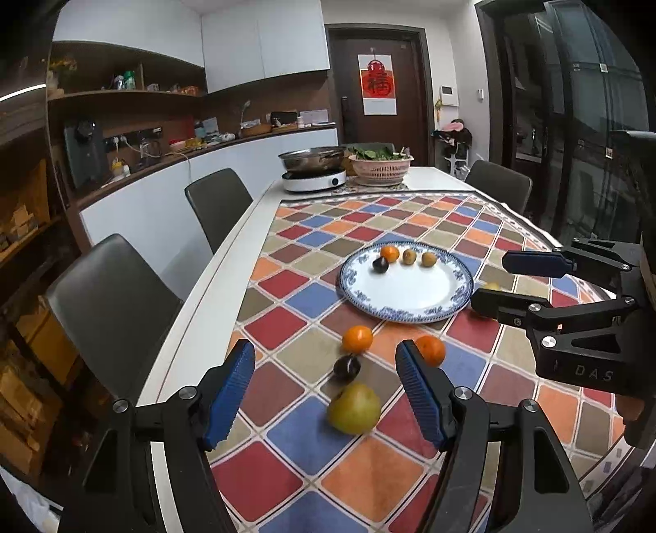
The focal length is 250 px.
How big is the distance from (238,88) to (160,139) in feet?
2.600

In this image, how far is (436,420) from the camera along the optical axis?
0.209 ft

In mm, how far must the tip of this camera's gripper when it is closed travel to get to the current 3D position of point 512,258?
151

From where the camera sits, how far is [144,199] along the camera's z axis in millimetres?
834

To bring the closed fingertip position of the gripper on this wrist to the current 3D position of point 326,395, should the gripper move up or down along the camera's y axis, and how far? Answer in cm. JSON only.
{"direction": "down", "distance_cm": 8.9}

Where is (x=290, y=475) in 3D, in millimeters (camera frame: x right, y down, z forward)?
(-32, 178, 176)

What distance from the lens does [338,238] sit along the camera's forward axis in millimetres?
550

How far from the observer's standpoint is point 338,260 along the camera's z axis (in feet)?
1.548

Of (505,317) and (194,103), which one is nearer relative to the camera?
(505,317)

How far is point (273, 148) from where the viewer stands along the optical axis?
5.968 ft

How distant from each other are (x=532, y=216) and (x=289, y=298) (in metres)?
1.932

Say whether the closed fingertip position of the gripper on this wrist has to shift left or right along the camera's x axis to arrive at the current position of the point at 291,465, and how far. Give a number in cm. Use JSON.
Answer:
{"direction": "left", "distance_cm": 3.1}

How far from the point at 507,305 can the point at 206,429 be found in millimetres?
151

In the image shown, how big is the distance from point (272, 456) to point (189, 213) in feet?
4.370

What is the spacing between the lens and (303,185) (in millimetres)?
848

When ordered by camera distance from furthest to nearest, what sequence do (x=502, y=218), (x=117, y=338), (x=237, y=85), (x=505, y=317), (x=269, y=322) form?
(x=237, y=85)
(x=502, y=218)
(x=117, y=338)
(x=269, y=322)
(x=505, y=317)

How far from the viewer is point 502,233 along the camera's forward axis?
1.669 feet

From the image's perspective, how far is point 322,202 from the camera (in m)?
0.779

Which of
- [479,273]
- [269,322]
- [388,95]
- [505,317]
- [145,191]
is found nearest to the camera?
[505,317]

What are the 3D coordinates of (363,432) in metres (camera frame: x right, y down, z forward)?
(0.034, 0.137, 0.193)

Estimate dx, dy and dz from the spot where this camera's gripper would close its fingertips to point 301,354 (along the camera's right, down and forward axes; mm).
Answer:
(-29, 58, 168)

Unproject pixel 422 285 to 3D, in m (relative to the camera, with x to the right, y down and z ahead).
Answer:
(0.153, 0.010, 0.378)

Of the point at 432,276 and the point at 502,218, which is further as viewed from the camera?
the point at 502,218

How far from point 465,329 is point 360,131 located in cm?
240.3

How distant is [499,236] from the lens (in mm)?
496

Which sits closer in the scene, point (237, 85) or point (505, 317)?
point (505, 317)

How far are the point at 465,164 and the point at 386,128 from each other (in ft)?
2.778
